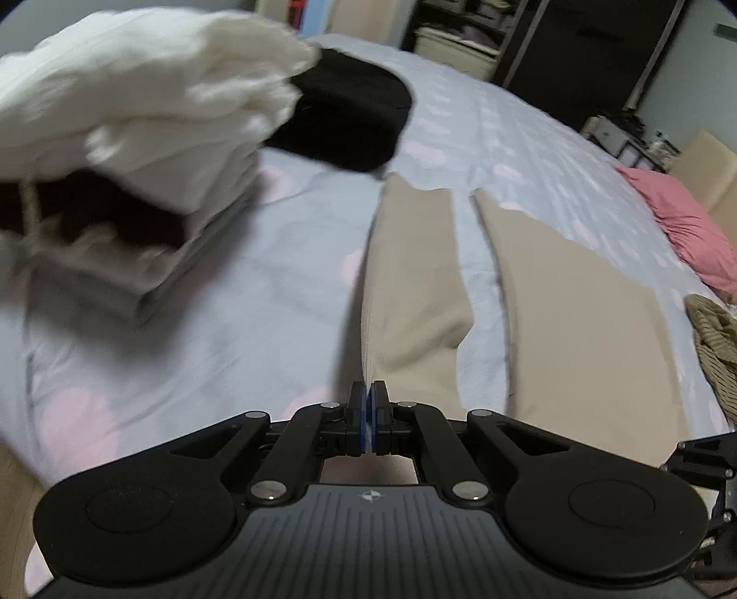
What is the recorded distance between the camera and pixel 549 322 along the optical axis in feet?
1.148

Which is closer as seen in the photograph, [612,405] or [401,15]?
[612,405]

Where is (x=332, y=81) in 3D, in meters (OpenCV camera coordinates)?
(-0.048, -0.289, 0.363)

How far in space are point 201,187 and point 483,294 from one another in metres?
0.277

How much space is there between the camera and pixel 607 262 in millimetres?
506

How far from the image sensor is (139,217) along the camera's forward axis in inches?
6.67

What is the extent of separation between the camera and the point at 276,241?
30.9cm

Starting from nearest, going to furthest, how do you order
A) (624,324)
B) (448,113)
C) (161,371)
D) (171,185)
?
(171,185) → (161,371) → (624,324) → (448,113)

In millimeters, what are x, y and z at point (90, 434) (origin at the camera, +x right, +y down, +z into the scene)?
(-190, 83, 167)

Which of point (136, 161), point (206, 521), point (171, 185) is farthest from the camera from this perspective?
point (171, 185)

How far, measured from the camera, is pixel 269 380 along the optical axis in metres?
0.232

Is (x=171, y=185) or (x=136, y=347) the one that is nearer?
(x=171, y=185)

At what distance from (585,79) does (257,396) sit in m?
2.828

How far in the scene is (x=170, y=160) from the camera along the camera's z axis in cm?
15.4

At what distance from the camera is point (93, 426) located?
171 mm

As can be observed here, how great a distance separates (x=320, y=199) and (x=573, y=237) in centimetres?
42.6

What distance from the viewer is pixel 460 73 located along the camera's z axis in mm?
1242

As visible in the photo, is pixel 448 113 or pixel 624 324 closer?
pixel 624 324

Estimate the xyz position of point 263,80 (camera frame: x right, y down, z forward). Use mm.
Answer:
(-72, -155, 186)

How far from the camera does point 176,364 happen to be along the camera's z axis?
0.710 ft

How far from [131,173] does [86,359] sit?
0.147 meters

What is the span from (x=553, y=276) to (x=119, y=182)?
1.524ft

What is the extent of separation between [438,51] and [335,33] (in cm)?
124.6
